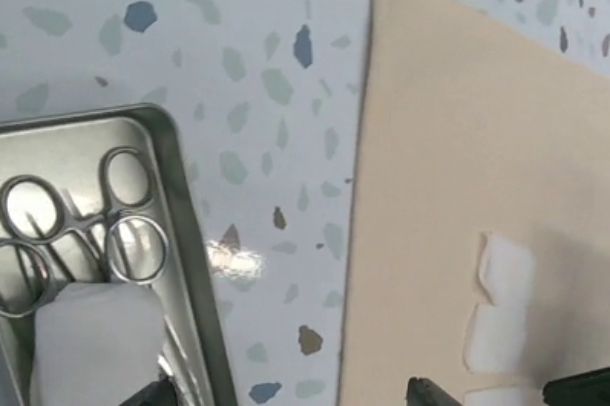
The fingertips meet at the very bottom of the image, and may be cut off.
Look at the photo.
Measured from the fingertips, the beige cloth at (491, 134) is 32.1 cm away.
